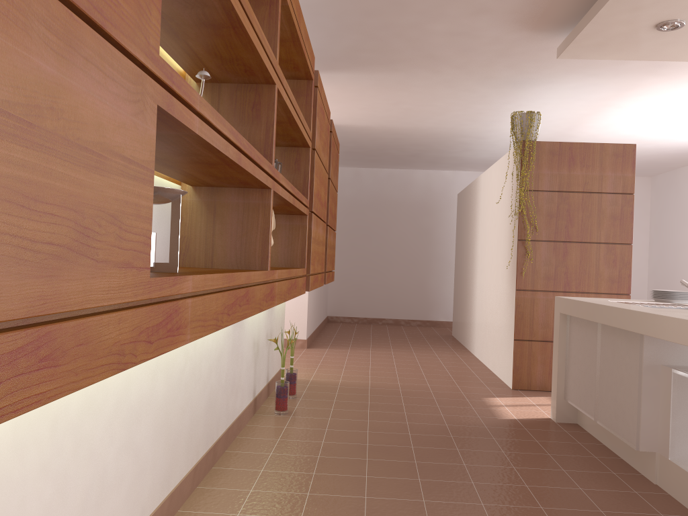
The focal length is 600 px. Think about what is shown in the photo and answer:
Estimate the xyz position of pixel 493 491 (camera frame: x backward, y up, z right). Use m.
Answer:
(-2.57, -1.01, 0.65)

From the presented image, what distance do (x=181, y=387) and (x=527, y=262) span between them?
3301 mm

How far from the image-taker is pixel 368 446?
10.3ft

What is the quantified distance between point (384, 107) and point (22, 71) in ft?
17.9

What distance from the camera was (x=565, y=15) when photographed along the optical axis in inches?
141

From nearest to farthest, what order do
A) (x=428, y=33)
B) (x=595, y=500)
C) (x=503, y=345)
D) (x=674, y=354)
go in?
(x=595, y=500) < (x=674, y=354) < (x=428, y=33) < (x=503, y=345)

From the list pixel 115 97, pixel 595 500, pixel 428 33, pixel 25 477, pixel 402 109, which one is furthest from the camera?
pixel 402 109

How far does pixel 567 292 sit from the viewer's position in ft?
15.7

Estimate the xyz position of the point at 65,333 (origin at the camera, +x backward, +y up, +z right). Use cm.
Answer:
(-66, -8, -31)

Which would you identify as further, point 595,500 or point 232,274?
point 595,500

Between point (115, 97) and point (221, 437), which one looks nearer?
point (115, 97)

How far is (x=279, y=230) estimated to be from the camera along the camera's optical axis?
2993mm

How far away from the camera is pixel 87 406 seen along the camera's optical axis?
1506 millimetres

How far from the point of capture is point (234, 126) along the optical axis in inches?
76.5

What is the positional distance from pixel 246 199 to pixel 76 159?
1269mm

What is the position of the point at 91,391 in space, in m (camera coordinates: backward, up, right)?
(-1.53, -0.34, -0.65)

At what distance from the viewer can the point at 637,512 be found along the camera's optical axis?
2.41 meters

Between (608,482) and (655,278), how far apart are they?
7.28m

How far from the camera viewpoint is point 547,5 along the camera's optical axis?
3444mm

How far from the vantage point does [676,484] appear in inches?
101

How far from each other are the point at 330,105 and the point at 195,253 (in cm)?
419

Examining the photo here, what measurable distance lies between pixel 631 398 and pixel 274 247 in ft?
6.10

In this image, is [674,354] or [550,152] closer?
[674,354]
